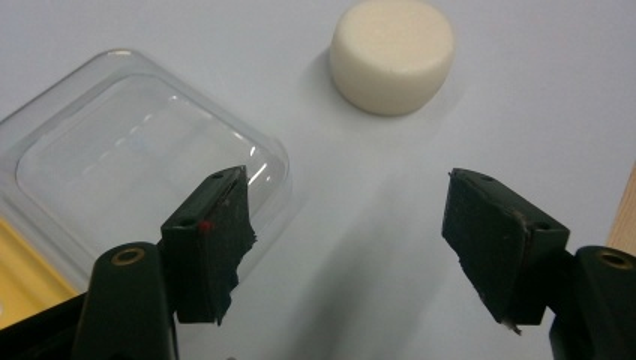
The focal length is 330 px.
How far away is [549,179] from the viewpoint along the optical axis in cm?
17.1

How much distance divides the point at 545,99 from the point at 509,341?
14.0 cm

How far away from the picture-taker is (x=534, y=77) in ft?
0.66

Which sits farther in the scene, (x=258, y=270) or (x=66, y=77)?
(x=66, y=77)

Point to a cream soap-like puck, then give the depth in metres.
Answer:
(392, 53), 0.163 metres

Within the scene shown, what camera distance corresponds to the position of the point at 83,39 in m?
0.21

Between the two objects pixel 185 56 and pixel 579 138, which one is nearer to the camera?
pixel 579 138

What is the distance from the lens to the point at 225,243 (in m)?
0.08

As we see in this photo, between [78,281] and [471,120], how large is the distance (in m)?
0.22

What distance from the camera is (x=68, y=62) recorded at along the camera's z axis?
202 millimetres

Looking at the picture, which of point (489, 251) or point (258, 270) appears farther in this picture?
point (258, 270)

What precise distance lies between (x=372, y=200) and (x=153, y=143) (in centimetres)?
12.2

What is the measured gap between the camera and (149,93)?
0.19m

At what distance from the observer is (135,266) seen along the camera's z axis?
6.3cm

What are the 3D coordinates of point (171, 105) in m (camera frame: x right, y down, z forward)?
(-0.085, -0.043, 0.189)

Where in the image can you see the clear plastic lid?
[141,161]

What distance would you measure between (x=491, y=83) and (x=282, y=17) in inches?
5.58

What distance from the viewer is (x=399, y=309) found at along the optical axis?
0.14m

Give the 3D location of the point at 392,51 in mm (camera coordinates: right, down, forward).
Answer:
(37, -65, 163)
